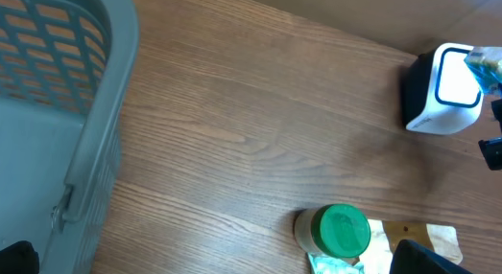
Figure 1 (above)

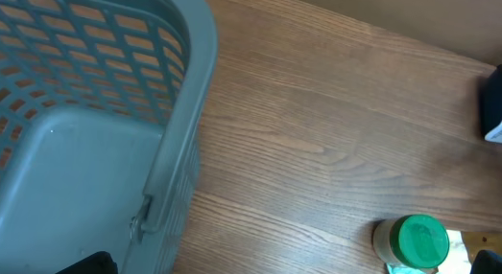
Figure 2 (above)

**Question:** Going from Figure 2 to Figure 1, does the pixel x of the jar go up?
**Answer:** no

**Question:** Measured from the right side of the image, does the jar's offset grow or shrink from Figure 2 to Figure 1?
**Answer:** grow

